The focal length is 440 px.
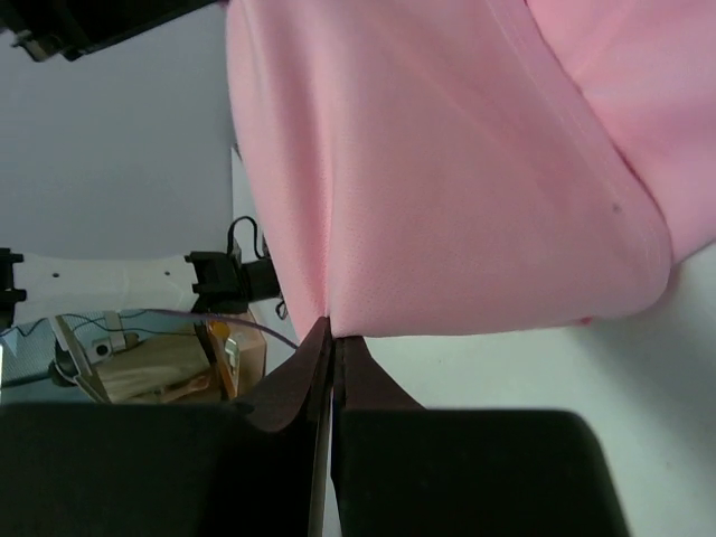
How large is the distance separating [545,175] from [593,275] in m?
0.04

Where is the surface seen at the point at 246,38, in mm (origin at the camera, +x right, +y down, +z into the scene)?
(-46, -98, 180)

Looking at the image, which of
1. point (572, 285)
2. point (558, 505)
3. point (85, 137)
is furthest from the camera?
point (85, 137)

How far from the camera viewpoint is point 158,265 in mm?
569

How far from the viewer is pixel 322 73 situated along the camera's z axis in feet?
0.55

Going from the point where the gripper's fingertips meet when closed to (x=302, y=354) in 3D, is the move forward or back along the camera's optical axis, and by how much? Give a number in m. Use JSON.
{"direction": "back", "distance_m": 0.045}

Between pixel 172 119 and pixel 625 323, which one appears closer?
pixel 625 323

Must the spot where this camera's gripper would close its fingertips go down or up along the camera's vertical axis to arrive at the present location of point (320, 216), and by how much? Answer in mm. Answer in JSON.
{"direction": "up", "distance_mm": 37}

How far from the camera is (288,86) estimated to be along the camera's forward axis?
165 mm

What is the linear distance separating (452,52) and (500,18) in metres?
0.04

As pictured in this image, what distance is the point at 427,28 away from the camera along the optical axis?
20.0 cm

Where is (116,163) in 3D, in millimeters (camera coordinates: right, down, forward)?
(-421, -194, 757)

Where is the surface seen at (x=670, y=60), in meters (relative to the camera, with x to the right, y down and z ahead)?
(0.125, -0.086, 0.174)

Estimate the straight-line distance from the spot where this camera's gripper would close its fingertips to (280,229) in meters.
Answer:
0.04

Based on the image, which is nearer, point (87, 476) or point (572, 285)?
point (87, 476)

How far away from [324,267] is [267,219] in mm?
37

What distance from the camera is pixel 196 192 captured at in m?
0.87

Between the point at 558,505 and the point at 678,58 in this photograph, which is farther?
the point at 678,58

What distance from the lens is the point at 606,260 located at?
17.3 centimetres

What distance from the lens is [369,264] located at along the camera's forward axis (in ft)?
0.44

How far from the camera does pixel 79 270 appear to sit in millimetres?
509

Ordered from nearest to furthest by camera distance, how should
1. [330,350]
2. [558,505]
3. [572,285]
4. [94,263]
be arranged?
1. [558,505]
2. [330,350]
3. [572,285]
4. [94,263]

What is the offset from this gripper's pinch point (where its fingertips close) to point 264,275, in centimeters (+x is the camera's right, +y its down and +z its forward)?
(-13.3, -1.6, 50.1)

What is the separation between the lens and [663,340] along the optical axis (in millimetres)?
198

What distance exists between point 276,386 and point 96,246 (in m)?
0.92

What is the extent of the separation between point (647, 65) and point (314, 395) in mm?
196

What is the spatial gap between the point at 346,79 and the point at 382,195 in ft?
0.17
